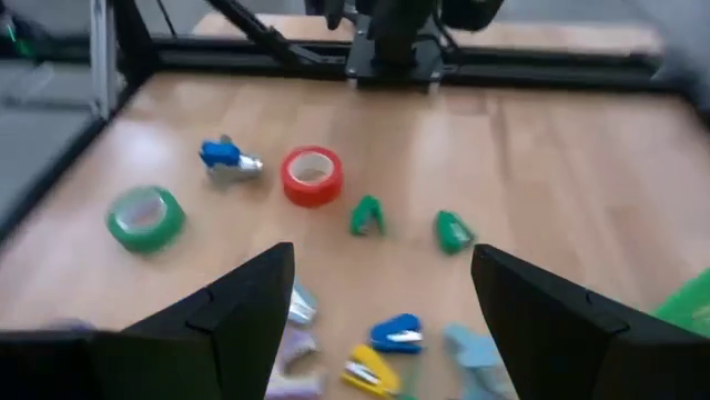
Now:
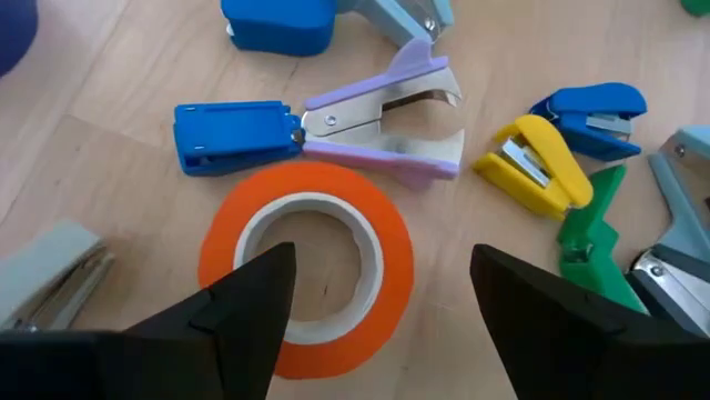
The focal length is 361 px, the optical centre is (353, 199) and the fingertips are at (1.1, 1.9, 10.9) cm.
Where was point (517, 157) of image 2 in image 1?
[357, 371]
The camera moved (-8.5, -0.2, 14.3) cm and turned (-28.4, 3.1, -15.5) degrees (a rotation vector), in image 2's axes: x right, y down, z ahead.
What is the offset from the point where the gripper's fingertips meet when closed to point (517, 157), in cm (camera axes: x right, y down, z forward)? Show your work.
Same point in image 1: (357, 371)
Lens distortion: small
With the camera's turn undone = (357, 371) rotated by (28.4, -3.1, 15.5) degrees = (319, 176)
Shift in x = 319 - 517 = -198 px
Pixels from centre = 319 - 353 = -34 px
Depth = (focal length * move right - pixels from centre * move ahead) / shift = (361 * (-8.5) - (-34) * 14.3) / (-198) = (-3068.5 - (-486.2)) / (-198) = -2582.3 / (-198) = 13.0 cm
Right of the camera = (x - centre x) * depth / focal length = (517 - 353) * 13.0 / 361 = 5.9 cm
Down from the camera = (y - centre y) * depth / focal length = (157 - 199) * 13.0 / 361 = -1.5 cm
From the fingertips = (right, down, depth) - fingertips = (5.9, -1.5, 13.0) - (1.1, 1.9, 10.9) = (4.8, -3.4, 2.1) cm
Between the fingers? no
